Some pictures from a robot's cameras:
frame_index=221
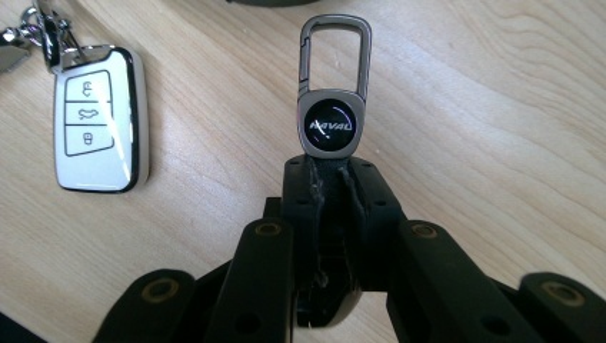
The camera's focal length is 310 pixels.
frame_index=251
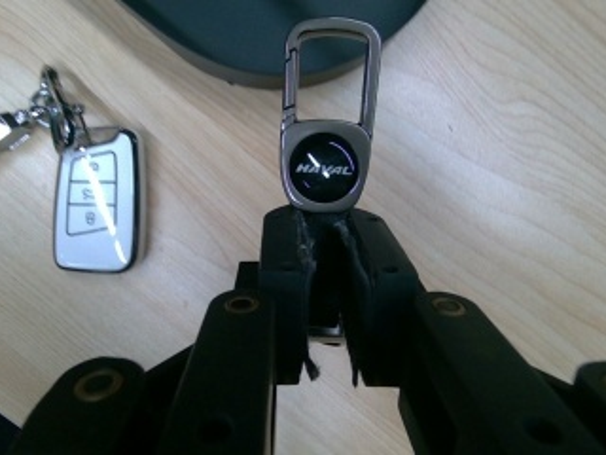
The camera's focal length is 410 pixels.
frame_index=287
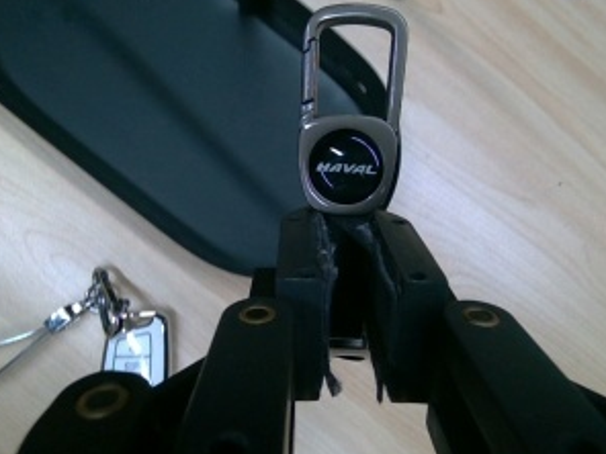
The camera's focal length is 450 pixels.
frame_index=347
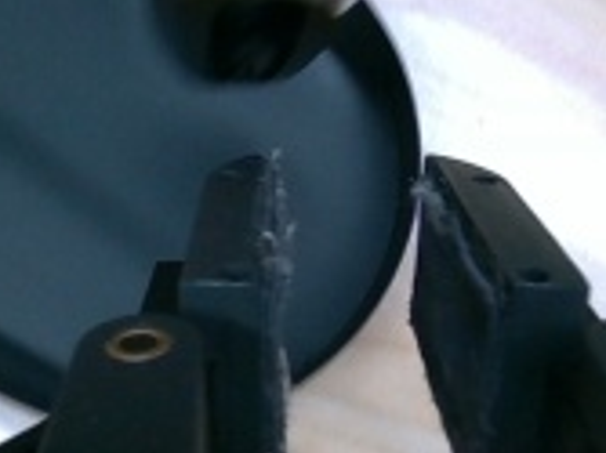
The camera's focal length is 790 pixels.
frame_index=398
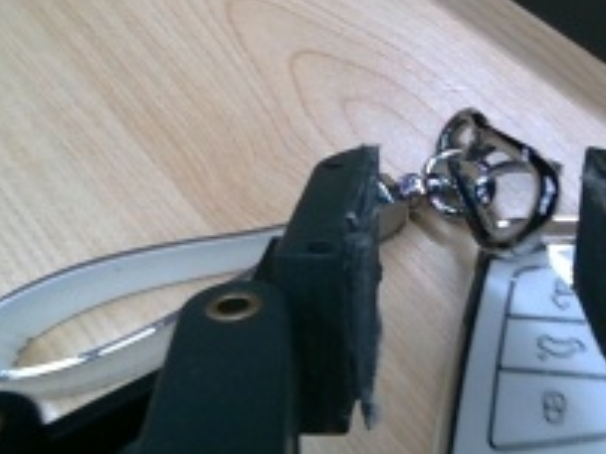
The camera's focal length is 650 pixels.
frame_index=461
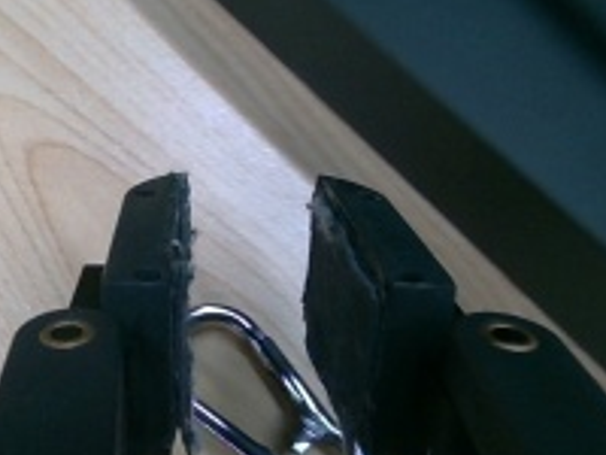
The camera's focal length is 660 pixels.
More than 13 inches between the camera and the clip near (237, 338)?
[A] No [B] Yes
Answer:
[A]
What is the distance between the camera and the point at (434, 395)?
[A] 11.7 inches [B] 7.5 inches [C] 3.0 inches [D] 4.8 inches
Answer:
[C]
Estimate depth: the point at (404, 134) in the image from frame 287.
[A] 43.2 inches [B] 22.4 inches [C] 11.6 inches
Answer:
[C]
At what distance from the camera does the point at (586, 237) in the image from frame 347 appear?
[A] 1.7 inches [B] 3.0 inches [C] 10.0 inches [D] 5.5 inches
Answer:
[C]
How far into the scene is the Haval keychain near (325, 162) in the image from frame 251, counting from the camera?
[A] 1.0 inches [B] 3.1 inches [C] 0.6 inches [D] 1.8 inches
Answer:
[B]
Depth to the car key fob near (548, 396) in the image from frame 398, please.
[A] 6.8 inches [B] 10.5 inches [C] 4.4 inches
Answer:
[C]
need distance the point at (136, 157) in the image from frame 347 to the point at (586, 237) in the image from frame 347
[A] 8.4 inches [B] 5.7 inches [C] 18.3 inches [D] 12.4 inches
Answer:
[B]
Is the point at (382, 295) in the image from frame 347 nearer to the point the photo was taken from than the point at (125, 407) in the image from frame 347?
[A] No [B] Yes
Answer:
[A]
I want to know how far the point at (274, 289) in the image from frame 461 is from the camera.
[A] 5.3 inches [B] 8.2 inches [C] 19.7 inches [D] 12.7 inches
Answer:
[A]
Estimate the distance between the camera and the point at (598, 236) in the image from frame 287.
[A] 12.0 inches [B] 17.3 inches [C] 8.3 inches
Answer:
[A]
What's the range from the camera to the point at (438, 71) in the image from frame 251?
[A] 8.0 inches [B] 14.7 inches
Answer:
[A]
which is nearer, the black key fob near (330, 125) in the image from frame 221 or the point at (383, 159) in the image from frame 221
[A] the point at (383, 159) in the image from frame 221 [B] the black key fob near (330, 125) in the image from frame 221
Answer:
[B]
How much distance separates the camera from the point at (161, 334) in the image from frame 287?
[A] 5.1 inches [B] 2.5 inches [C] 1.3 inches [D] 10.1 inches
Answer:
[D]
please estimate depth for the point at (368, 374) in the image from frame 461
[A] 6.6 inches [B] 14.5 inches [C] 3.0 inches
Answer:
[C]
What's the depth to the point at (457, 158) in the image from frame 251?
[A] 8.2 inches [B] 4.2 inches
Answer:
[A]
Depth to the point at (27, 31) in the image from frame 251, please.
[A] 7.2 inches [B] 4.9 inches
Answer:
[A]
